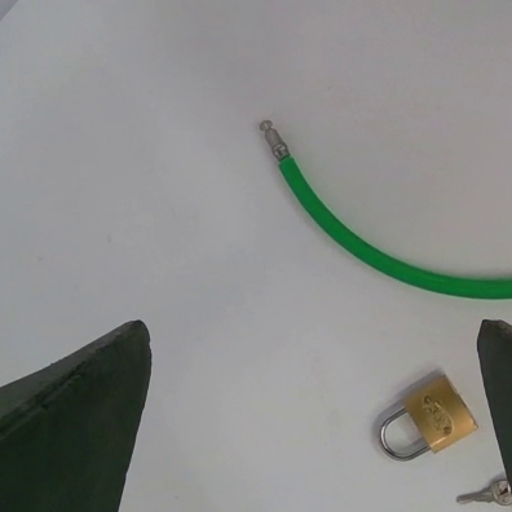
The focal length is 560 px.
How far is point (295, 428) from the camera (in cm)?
37.1
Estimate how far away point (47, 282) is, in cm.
45.7
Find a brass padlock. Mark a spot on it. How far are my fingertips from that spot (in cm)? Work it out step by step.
Where the fingertips would meet: at (315, 332), depth ≈ 14.9 cm
Brass padlock: at (433, 405), depth ≈ 33.4 cm
Ahead = object depth − fingertip depth = 33.4 − 14.9 = 18.5 cm
Right of the fingertips ≈ 6.9 cm
Down from the fingertips ≈ 6.6 cm
Total distance = √(ahead² + right² + down²) = √(18.5² + 6.9² + 6.6²) = 20.8 cm
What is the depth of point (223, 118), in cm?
42.0
